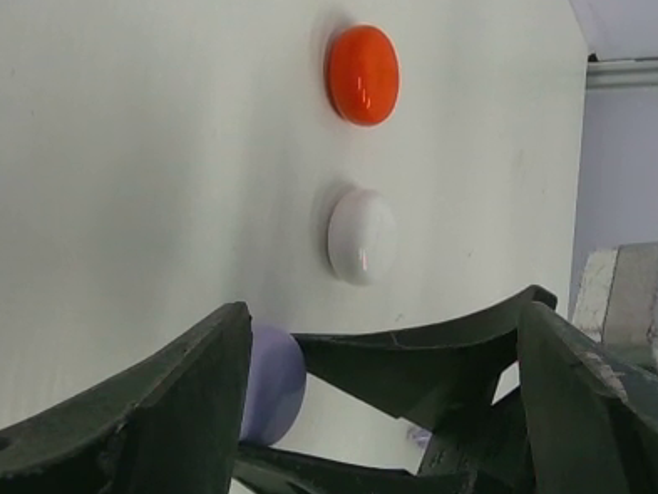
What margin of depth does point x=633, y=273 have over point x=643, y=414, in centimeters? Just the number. 8.2
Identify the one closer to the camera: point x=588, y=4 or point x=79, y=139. point x=79, y=139
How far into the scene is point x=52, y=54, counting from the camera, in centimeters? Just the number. 19.3
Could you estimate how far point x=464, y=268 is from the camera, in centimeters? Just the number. 49.0
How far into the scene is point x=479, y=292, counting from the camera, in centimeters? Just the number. 52.5
